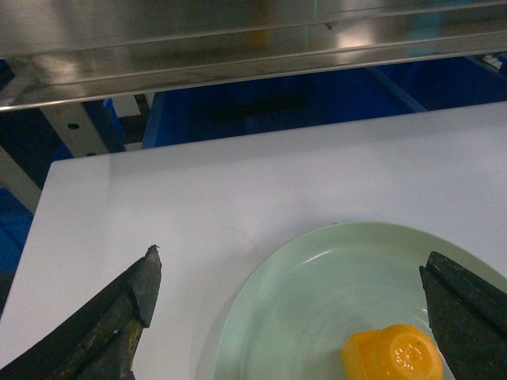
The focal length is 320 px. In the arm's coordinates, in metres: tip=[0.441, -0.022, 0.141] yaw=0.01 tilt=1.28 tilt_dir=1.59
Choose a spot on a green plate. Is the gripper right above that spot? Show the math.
Green plate: at (342, 280)
Where the gripper would land: (286, 361)
Offset right in the picture ≈ 0.038 m
Offset up in the picture ≈ 0.046 m
Picture right, in the arm's axes = (cos(yaw), sin(yaw)) = (cos(0.01), sin(0.01)) = (1.000, 0.010)
Picture up, in the arm's axes = (-sin(yaw), cos(yaw)) = (-0.010, 1.000)
Move = offset right × picture right + offset up × picture up = 0.038 × (1.000, 0.010) + 0.046 × (-0.010, 1.000) = (0.038, 0.046) m
Target = tip + move = (0.441, -0.022) + (0.038, 0.046) = (0.479, 0.024) m
Distance to move = √(0.038² + 0.046²) = 0.060 m
Lined up (within 0.02 m)? 0.060 ≥ 0.02, so no
